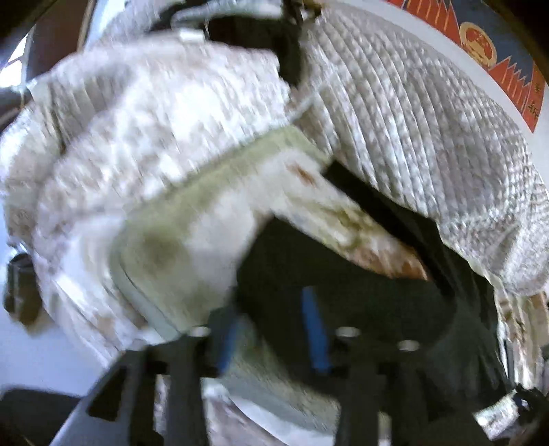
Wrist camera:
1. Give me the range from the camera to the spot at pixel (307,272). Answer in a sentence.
The spot at pixel (307,272) sits 0.201 m from the camera.
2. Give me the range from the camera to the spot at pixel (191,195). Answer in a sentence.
The spot at pixel (191,195) sits 0.205 m from the camera.
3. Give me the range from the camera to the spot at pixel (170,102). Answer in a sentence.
The spot at pixel (170,102) sits 0.167 m from the camera.
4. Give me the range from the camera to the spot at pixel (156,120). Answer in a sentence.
The spot at pixel (156,120) sits 0.166 m from the camera.
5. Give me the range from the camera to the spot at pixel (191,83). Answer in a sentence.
The spot at pixel (191,83) sits 0.177 m from the camera.
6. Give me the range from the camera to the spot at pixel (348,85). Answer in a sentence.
The spot at pixel (348,85) sits 0.389 m from the camera.
